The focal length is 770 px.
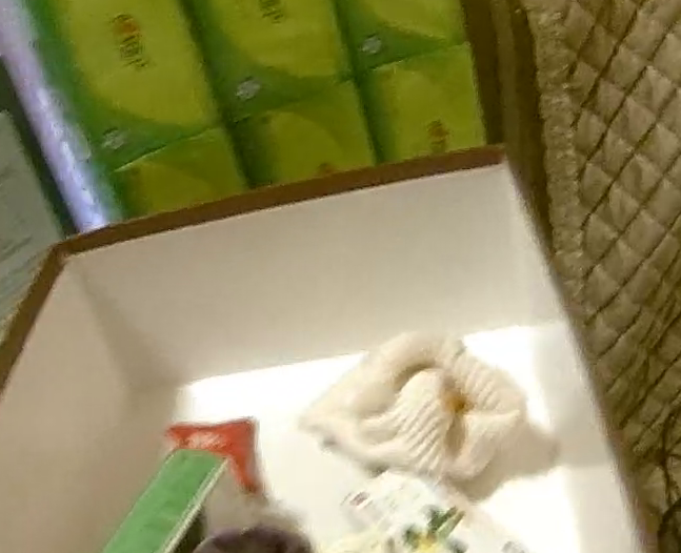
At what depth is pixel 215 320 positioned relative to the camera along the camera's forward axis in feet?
1.47

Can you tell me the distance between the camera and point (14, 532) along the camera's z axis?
12.21 inches

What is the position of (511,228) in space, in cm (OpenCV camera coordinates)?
(9.0, -2.7, 41.5)

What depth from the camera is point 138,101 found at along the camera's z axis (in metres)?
0.44

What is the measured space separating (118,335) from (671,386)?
49.5cm

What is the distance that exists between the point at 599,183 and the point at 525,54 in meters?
0.12

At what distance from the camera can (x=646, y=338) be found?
0.64 meters

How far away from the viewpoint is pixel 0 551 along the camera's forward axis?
295mm

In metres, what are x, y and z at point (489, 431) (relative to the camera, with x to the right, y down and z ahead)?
(0.067, 0.068, 0.345)

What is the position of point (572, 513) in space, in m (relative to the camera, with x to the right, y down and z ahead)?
(0.107, 0.104, 0.338)

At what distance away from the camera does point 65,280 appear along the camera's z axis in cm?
41.8

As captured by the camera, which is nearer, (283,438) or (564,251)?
(283,438)

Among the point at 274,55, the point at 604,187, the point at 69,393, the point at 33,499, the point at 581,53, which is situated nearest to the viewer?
the point at 33,499

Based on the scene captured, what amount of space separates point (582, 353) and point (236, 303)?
0.732ft

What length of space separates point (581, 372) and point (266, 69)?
0.27m

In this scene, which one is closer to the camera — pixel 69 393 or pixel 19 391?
pixel 19 391

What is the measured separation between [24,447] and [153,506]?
2.78 inches

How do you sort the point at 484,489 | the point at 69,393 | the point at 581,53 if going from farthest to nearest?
1. the point at 581,53
2. the point at 69,393
3. the point at 484,489

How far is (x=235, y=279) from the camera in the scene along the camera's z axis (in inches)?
17.02

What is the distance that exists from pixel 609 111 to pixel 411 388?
1.063ft

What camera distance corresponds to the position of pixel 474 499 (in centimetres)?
36.0

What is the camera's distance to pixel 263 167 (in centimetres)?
48.3

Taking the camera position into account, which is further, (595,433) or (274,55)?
(274,55)
